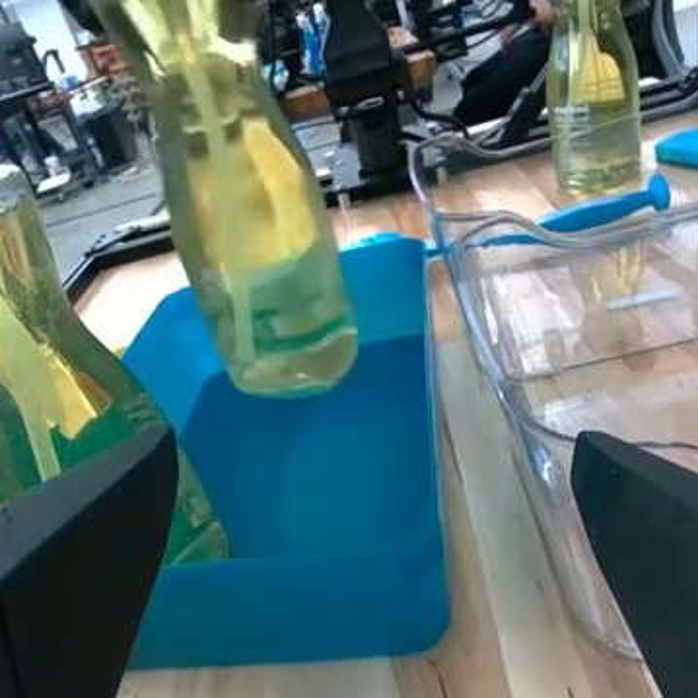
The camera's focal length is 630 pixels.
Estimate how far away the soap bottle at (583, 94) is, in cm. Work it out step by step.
Real span ≈ 7.4 cm
Edges: (549, 96), (639, 92)
Span in pixels = √((639 - 549)² + (96 - 92)²) = 90 px
Distance from the camera = focal length × real span / span in pixels = 630 × 7.4 / 90 = 51.8 cm
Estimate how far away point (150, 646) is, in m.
0.26
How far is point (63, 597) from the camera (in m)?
0.07
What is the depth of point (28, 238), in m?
0.21
